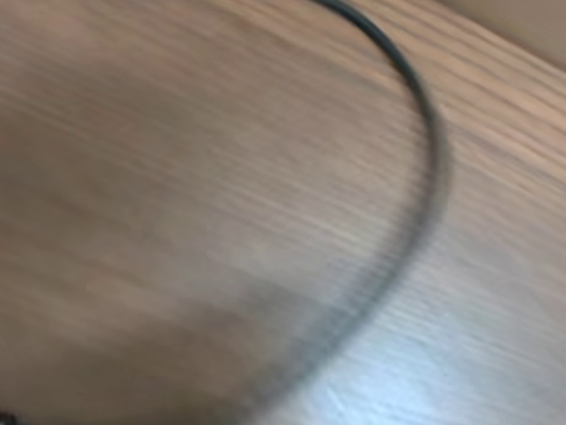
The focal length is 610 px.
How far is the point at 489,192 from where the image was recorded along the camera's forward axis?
23.2 cm

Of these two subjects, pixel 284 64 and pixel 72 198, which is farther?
pixel 284 64

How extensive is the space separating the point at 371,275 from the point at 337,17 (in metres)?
0.099

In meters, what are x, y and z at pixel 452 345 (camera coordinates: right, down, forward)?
(0.062, 0.048, 0.217)

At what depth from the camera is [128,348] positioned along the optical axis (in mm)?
198

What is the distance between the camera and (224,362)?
7.96 inches

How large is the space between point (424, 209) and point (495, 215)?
0.097ft

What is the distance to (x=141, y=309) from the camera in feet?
0.661

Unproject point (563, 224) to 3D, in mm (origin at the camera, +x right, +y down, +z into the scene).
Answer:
(111, 5, 234)

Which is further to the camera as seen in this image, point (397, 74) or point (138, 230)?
point (397, 74)

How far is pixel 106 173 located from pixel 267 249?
0.059m

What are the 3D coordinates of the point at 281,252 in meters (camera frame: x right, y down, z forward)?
(0.000, 0.014, 0.213)

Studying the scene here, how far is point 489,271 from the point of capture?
0.225 metres

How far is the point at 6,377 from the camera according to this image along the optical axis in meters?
0.191

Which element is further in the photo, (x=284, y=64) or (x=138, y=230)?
(x=284, y=64)

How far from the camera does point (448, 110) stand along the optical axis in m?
0.236

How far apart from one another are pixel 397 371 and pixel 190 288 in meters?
0.077

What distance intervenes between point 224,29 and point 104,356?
121 mm

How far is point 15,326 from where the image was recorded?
194 millimetres

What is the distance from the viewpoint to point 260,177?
0.713ft
